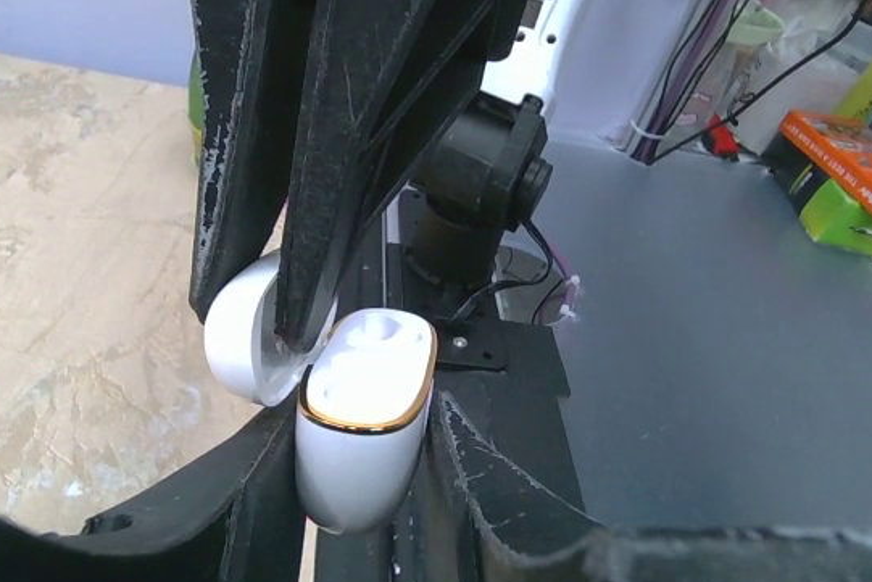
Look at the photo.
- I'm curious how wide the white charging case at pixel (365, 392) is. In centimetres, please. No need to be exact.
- About 2 centimetres
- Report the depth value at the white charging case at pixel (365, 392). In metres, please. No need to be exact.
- About 0.11 metres
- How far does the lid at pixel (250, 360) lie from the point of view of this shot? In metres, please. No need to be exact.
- About 0.11 metres
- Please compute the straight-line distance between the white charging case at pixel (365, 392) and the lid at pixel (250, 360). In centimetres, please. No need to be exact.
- About 2 centimetres
